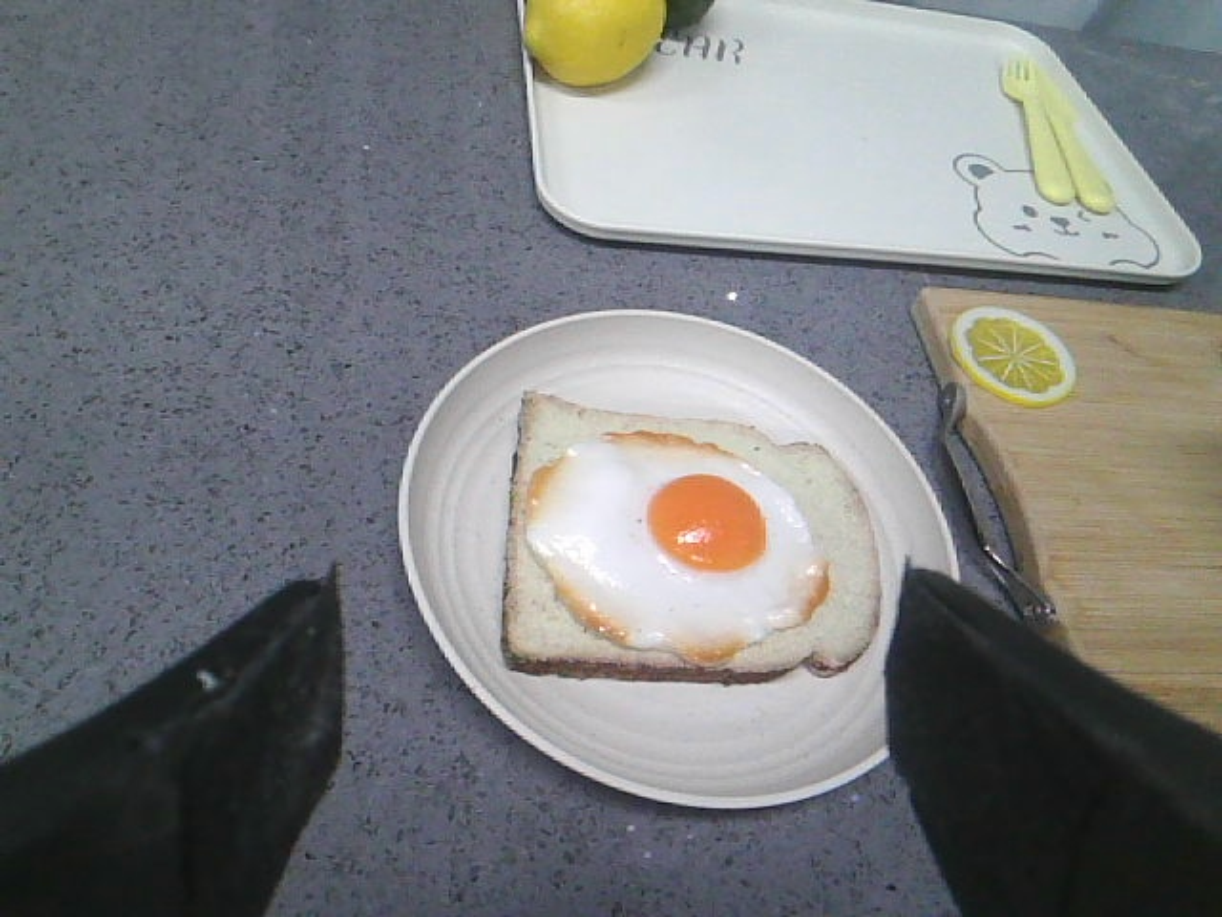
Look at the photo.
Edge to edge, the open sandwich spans 132 mm.
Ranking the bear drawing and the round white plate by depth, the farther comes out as the bear drawing.
